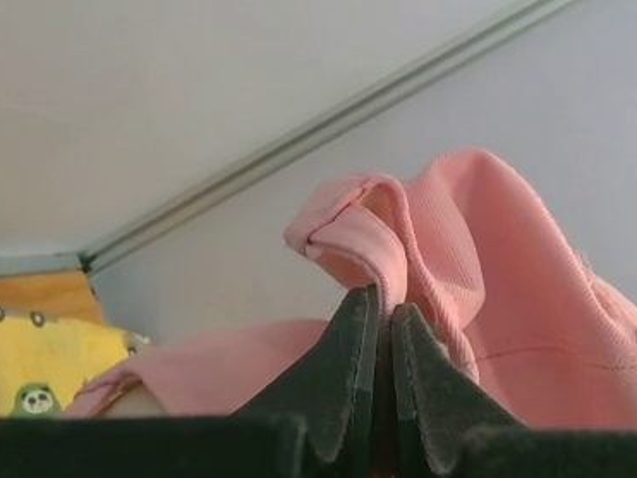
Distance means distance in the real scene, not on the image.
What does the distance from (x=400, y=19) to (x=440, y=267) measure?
541 mm

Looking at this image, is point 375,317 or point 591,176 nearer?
point 375,317

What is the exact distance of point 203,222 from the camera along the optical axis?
90.2 centimetres

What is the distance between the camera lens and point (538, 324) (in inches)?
7.32

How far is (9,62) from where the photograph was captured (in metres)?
0.433

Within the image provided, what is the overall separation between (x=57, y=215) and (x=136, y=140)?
0.534 feet

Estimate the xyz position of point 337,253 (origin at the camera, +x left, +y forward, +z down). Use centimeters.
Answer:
(-0.4, 15.0, 0.3)

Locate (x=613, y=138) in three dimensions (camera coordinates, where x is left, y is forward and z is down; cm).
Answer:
(-34.5, 75.0, -11.7)

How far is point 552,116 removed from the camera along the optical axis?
770 millimetres

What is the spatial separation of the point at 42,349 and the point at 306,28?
1.405 feet

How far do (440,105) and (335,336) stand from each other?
2.404 feet

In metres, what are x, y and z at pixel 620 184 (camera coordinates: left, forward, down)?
(-0.352, 0.749, -0.063)

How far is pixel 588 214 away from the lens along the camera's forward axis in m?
0.760

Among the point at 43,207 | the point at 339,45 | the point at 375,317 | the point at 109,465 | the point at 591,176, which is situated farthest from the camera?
the point at 591,176

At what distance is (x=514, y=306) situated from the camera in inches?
7.43

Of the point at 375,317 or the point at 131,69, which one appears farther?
the point at 131,69

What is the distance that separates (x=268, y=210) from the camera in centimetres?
87.6

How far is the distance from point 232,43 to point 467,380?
49.2 cm

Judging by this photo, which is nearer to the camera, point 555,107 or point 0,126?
point 0,126

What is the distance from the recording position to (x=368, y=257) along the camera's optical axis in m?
0.145

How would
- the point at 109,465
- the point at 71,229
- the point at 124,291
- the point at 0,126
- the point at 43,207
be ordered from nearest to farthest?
the point at 109,465, the point at 0,126, the point at 43,207, the point at 71,229, the point at 124,291

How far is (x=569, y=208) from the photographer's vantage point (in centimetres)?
76.6

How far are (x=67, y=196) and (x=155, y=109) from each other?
17.0 centimetres
